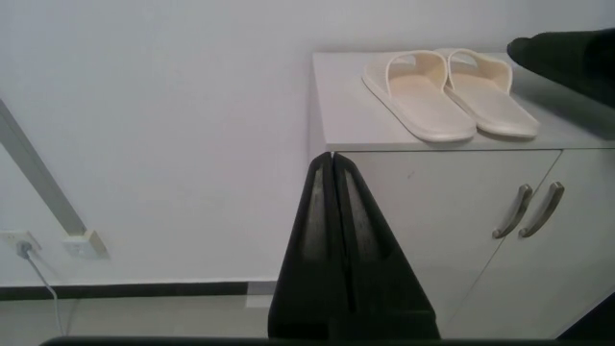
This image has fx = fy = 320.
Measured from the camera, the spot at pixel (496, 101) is 32.4 centimeters away.
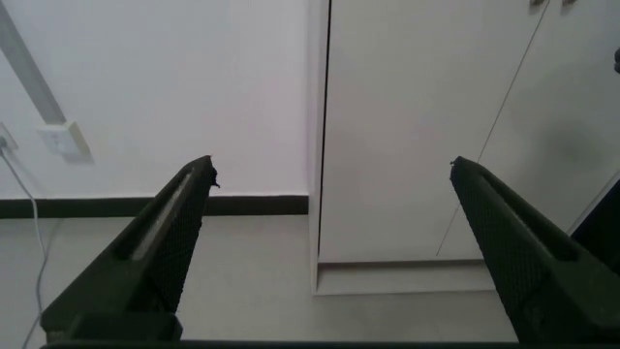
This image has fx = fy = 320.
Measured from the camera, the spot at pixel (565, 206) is 50.1 centimeters away.
